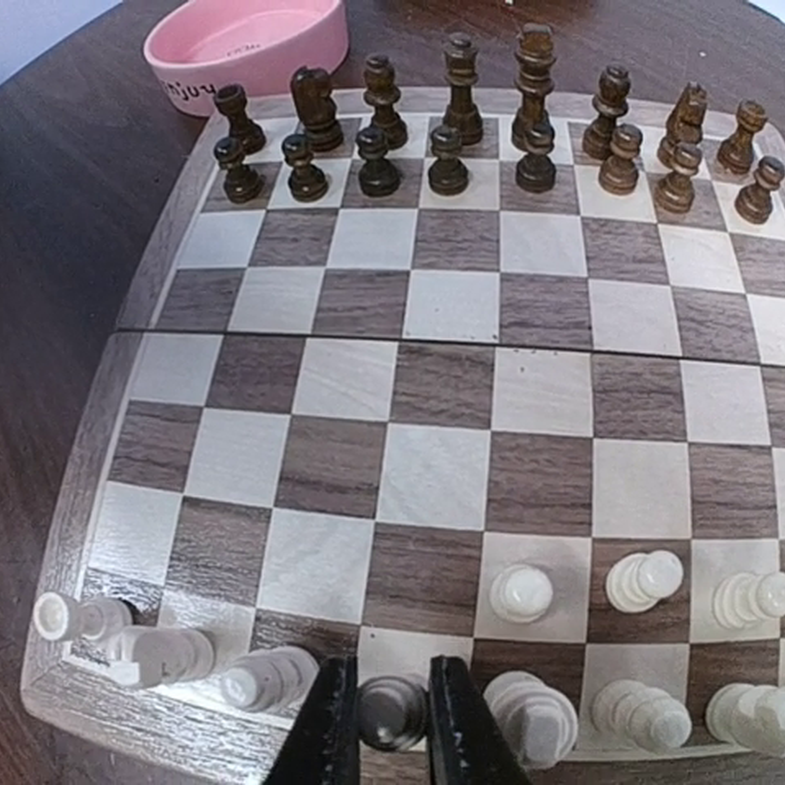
Looking at the image, how far left or right of the fingertips is the pink cat-ear bowl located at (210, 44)? Roughly is fine. -> Roughly 123 millimeters to the left for the pink cat-ear bowl.
What's the forward offset of the pink cat-ear bowl from the fingertips along the tool axis? Roughly is fine. -> 324 millimeters from the fingertips.
Looking at the wrist feed, should the fingers be moved up or down to point at the pink cat-ear bowl? -> Should be up.
